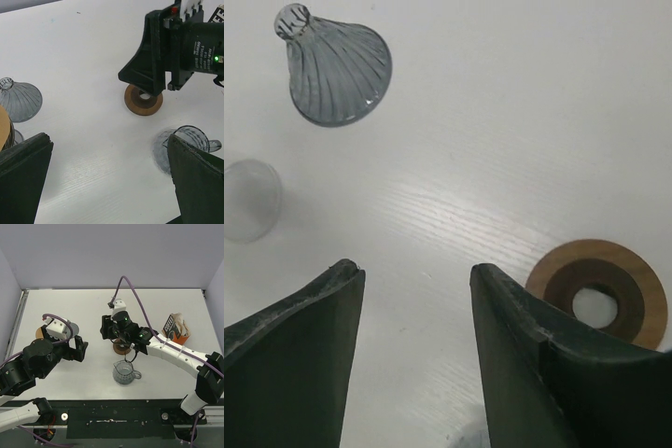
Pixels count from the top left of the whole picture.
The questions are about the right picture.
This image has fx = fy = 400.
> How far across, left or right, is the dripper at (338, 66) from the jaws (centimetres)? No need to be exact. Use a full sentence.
The left-right offset of the dripper at (338, 66) with respect to the end effector is 7cm to the left.
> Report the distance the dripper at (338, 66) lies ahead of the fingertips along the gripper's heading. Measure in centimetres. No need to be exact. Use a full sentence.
For the fingertips to be even with the dripper at (338, 66), the arm must advance 25cm.
